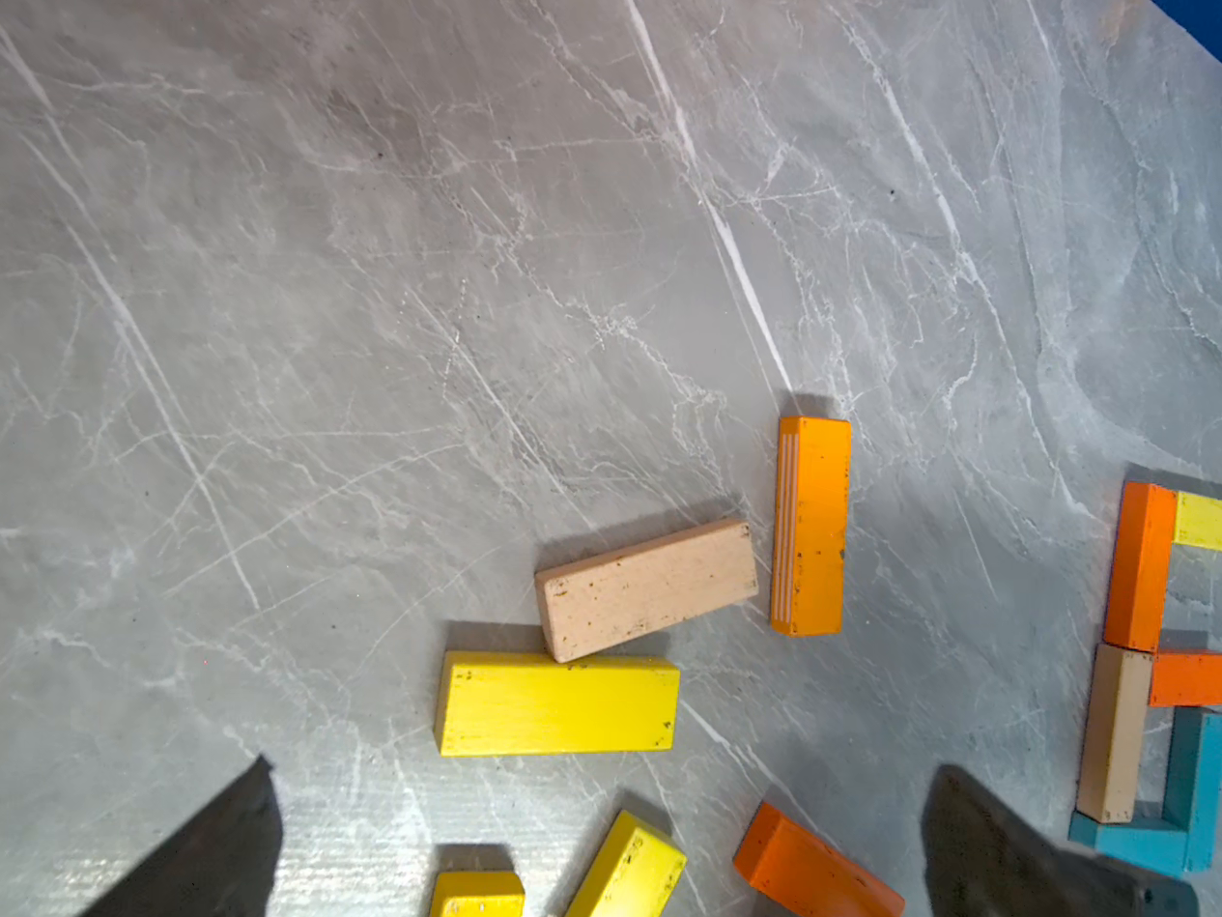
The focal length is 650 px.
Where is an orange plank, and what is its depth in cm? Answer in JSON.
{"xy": [1145, 529], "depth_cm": 37.1}
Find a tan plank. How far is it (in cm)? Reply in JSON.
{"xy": [611, 597], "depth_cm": 24.2}
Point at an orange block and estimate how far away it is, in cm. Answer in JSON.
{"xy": [797, 871], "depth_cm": 27.4}
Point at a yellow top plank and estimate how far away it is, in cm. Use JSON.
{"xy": [630, 883], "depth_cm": 24.6}
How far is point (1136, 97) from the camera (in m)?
0.389
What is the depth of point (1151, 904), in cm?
20.2
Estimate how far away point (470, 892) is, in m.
0.224
